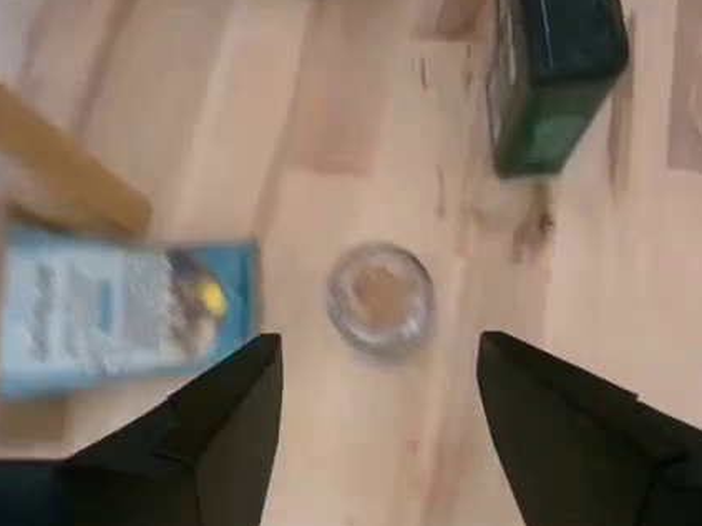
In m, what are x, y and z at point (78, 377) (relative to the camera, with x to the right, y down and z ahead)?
(-0.108, 0.045, 0.204)

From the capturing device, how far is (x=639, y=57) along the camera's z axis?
275 mm

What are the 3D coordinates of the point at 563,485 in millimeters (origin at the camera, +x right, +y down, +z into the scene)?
(29, 31, 76)

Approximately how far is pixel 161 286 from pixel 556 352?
0.564 feet

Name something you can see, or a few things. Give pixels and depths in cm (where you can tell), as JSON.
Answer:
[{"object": "small clear glass jar", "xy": [380, 299]}, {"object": "flat blue-and-white packet", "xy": [123, 316], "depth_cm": 21.5}]

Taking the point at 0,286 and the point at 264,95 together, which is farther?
the point at 264,95

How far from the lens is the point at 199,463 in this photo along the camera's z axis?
60mm

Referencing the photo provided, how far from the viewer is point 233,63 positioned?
0.297 meters

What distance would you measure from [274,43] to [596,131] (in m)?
0.174

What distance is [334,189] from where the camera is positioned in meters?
0.268

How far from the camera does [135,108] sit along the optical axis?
0.295 meters

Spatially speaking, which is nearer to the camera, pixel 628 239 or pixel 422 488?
pixel 422 488

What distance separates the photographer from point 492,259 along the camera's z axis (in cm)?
25.1

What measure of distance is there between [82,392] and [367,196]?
166mm

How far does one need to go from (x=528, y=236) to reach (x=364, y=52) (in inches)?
5.17

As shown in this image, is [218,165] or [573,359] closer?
[573,359]

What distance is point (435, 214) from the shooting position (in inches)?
10.23

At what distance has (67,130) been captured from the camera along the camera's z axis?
296 mm
